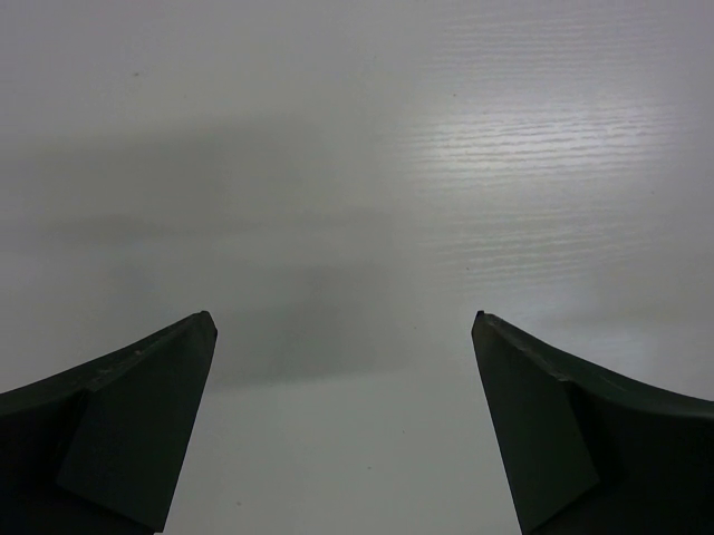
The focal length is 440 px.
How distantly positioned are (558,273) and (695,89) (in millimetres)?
113

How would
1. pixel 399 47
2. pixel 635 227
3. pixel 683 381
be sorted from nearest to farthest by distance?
pixel 399 47
pixel 635 227
pixel 683 381

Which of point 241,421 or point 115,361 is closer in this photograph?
point 115,361

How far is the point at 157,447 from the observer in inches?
4.26

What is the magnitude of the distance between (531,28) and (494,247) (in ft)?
0.36

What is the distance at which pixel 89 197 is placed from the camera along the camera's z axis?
0.23m

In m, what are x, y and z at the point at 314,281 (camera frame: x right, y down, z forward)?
(-0.026, 0.007, 0.239)

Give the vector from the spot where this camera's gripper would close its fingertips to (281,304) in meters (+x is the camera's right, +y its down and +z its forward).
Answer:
(-0.037, 0.002, 0.093)

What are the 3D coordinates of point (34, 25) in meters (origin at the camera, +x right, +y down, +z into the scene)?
(-0.156, -0.116, 0.207)

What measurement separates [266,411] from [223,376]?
3.3 centimetres

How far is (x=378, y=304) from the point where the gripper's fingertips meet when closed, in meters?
0.10

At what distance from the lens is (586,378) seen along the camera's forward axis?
0.09m

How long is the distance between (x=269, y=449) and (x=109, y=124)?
0.660 ft

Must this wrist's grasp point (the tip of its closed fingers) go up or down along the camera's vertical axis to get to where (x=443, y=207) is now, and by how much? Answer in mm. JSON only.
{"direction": "up", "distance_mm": 50}

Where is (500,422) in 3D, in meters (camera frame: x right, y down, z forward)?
(0.039, 0.043, 0.121)

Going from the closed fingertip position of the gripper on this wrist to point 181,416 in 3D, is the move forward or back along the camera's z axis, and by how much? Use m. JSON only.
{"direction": "back", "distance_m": 0.028}

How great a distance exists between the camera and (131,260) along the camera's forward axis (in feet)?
0.77

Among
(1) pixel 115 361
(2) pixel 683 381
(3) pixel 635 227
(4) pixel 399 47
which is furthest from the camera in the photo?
(2) pixel 683 381

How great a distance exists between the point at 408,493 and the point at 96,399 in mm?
237

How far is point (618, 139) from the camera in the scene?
224mm

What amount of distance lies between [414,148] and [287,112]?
0.07 m

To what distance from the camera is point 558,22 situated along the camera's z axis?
0.689 feet

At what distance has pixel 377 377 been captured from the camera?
0.831ft

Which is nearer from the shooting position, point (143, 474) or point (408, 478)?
point (143, 474)

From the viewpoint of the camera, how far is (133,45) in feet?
0.69

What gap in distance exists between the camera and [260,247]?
234mm

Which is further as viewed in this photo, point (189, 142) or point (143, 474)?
point (189, 142)
